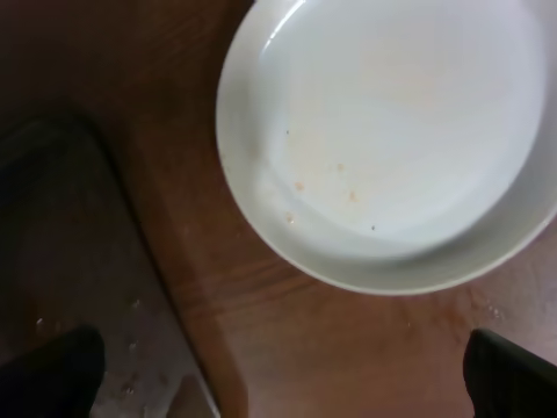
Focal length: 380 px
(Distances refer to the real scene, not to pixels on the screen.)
| dist point (58, 372) to point (483, 361) | 0.093 m |
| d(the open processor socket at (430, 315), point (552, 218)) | no open processor socket visible |
| distance camera to the top plate at (413, 129) | 0.216 m |
